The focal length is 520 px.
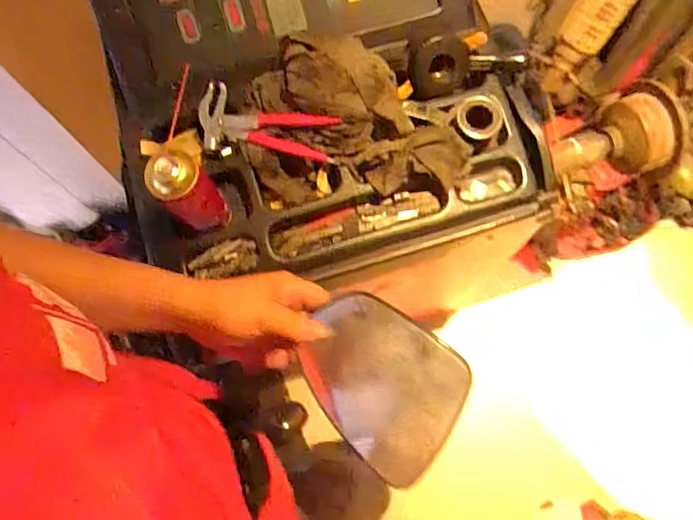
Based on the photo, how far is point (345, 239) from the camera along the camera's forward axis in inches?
29.66

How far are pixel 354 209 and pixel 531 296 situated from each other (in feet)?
4.430

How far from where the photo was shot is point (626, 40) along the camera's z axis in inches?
58.71

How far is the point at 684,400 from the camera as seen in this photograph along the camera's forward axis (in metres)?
1.604

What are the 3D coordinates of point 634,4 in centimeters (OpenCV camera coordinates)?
(77.1, -68.4, 139.8)

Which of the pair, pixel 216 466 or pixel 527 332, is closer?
pixel 216 466

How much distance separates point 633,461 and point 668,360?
1.113 ft

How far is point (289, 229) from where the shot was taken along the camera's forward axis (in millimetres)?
751

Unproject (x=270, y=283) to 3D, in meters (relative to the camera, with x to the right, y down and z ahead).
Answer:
(-0.068, 0.022, 0.470)

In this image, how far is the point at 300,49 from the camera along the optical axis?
67.4 cm

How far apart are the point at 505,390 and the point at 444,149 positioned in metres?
1.377

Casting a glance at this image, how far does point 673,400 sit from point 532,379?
0.431 metres

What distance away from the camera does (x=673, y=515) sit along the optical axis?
1532 millimetres

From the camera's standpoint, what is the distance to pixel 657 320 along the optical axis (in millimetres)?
1693

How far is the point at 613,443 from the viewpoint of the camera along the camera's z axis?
1.697 meters

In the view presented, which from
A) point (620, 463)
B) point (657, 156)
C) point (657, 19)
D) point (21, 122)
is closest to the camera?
point (657, 156)

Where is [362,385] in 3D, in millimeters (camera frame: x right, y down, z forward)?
(14, 112, 465)

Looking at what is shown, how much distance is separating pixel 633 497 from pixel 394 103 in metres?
1.536

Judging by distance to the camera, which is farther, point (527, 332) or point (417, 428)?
point (527, 332)

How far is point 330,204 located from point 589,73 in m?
1.208

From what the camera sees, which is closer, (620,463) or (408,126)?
(408,126)

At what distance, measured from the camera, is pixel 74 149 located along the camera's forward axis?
1.185 meters

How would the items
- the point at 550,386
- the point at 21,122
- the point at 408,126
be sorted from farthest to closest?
the point at 550,386, the point at 21,122, the point at 408,126
